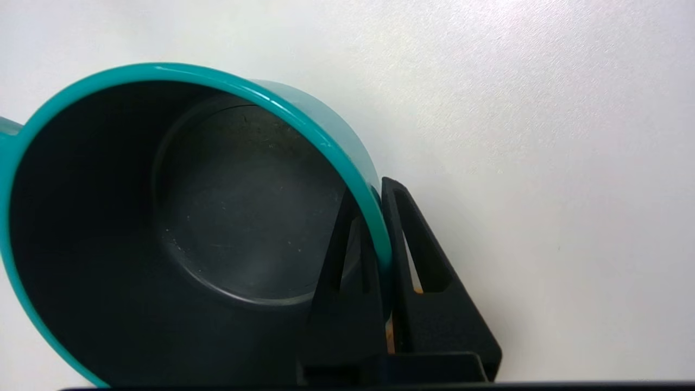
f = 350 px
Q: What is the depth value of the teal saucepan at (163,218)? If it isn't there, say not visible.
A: Roughly 4.5 in.
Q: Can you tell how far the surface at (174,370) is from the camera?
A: 3.7 in from the camera.
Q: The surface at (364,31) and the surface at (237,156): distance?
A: approx 3.8 in
